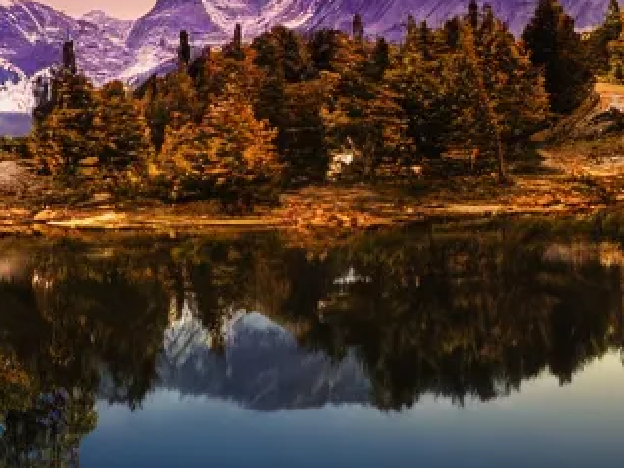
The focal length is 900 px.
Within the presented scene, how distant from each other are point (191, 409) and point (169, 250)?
39.3 m

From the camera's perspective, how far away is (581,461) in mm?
24642

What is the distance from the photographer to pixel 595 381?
104 ft

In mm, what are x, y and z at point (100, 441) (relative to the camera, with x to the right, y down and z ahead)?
(-6637, 6467, 27882)

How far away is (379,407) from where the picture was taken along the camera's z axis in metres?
30.3

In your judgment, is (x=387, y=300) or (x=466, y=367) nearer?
(x=466, y=367)

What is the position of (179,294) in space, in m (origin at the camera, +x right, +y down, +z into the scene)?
(-7.68, 3.49, 51.45)

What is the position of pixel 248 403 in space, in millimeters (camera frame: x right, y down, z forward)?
(-2275, 5967, 31835)

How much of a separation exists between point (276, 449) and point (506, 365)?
1081 centimetres

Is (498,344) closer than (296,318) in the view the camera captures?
Yes

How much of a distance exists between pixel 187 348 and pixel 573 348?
16.3 metres

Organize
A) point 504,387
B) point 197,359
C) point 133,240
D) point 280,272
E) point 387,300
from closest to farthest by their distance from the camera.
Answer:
point 504,387 < point 197,359 < point 387,300 < point 280,272 < point 133,240

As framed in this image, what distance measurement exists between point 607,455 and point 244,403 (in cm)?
1237

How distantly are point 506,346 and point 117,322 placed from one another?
61.4 ft

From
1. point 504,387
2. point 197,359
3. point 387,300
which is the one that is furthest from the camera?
point 387,300

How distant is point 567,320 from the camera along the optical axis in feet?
133

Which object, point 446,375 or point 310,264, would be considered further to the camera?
point 310,264

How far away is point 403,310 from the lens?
44.0 metres

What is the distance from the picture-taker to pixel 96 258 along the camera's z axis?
65.9 metres

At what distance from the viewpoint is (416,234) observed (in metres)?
71.7

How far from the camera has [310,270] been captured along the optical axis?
58.0 metres

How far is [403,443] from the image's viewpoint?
26754mm

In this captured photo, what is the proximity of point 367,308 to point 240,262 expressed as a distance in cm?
1923
